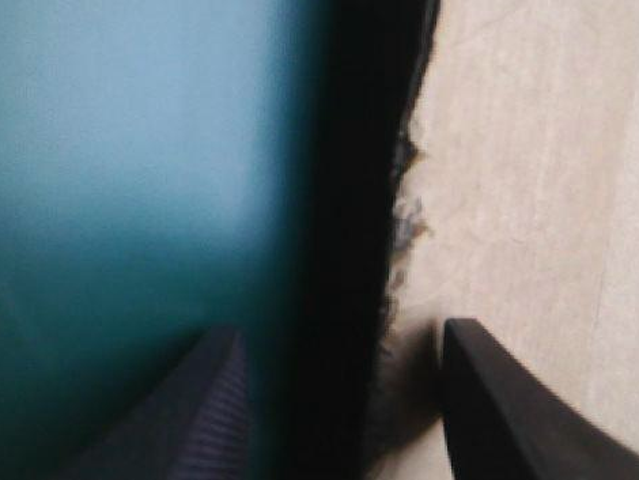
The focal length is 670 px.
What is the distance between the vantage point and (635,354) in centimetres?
20.9

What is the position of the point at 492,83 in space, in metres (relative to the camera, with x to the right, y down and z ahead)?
(0.036, -0.033, 0.138)

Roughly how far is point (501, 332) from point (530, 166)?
0.04 metres

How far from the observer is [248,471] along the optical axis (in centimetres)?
13.2

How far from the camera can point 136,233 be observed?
11.1 centimetres

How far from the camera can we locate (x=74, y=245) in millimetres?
106

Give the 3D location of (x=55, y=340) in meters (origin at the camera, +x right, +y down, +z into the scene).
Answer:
(-0.041, 0.015, 0.107)

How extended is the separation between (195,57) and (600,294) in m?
0.14

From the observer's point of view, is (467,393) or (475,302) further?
(475,302)

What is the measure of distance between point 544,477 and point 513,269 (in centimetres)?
8.7

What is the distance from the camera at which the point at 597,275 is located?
0.605ft

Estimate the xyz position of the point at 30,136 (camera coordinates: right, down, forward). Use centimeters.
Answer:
(-4.2, -1.5, 9.9)

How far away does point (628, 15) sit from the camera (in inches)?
6.68

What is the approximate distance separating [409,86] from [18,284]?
0.238ft

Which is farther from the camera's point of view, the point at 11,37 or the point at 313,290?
the point at 313,290

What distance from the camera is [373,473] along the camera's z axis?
13.1 centimetres

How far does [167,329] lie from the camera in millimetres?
117

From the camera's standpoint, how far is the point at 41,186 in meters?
0.10

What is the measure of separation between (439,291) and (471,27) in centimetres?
5.3

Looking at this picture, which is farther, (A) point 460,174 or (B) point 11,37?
(A) point 460,174
